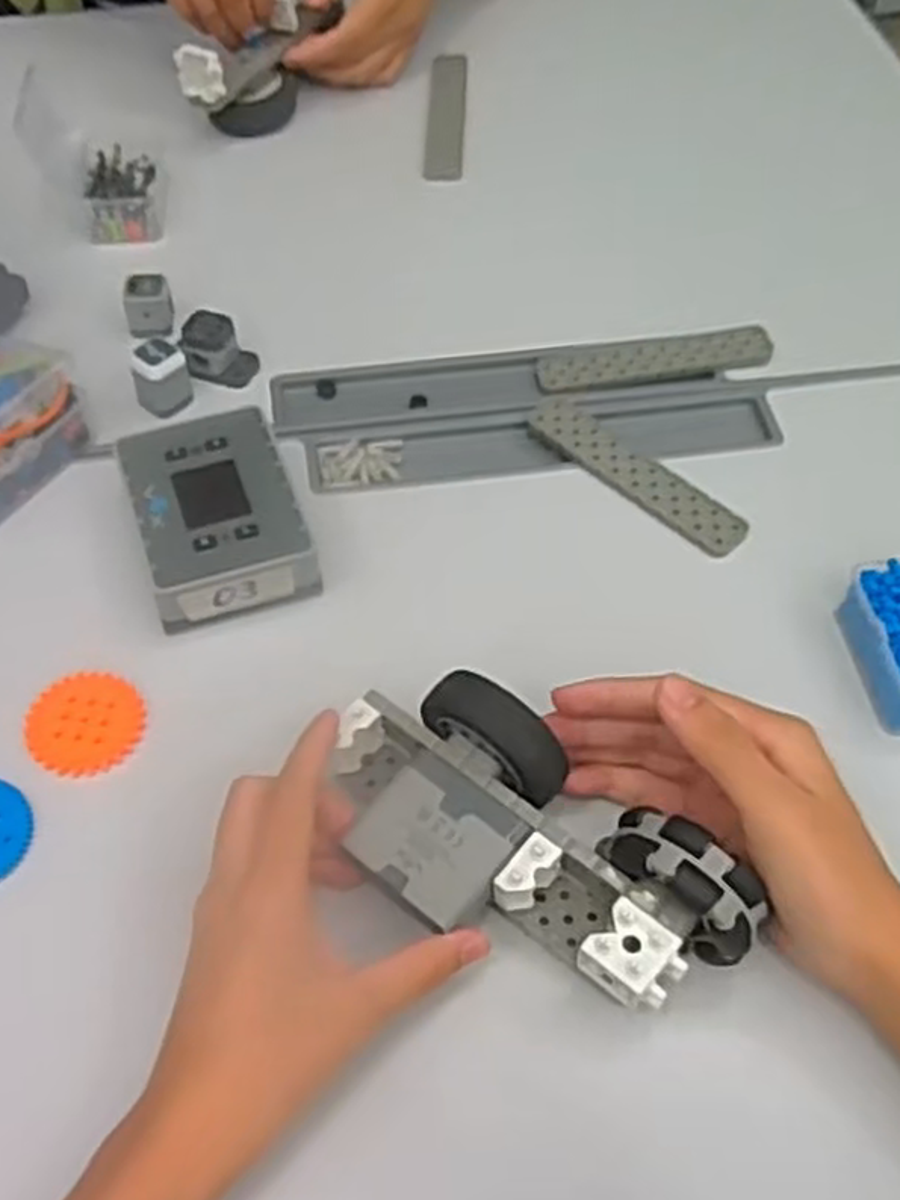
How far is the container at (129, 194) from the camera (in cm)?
66.2
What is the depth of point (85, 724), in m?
0.462
